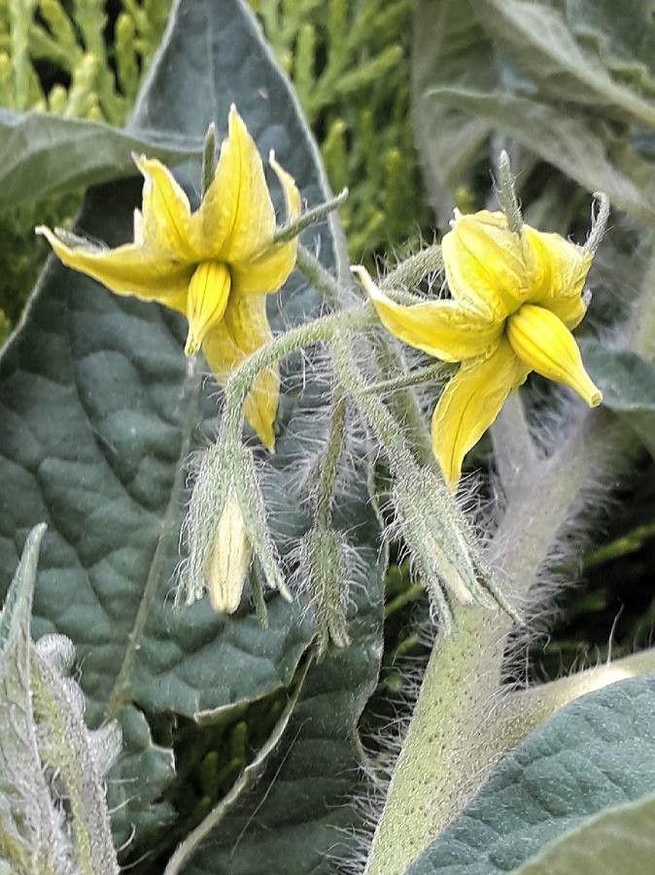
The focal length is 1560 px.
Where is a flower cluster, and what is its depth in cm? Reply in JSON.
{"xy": [255, 262], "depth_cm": 11.6}
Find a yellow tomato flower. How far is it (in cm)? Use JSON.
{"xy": [205, 261], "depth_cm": 11.6}
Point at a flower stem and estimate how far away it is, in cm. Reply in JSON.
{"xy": [278, 353], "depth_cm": 11.7}
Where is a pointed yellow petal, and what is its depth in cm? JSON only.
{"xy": [239, 347], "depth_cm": 12.3}
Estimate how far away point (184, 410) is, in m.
0.14
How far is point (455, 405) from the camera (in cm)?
11.2
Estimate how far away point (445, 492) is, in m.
0.12
